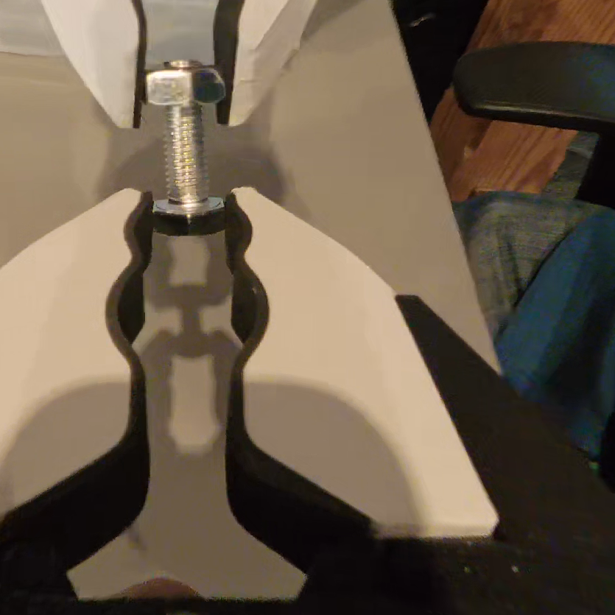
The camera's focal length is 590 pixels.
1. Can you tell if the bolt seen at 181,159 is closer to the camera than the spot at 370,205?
Yes.
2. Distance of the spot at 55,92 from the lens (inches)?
13.3 inches.
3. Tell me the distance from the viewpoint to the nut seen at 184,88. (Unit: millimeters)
115 millimeters.
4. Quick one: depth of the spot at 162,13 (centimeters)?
32.5 centimeters.
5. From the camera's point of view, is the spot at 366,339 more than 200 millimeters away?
No.
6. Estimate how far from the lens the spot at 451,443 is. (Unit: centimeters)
7.8 centimeters.
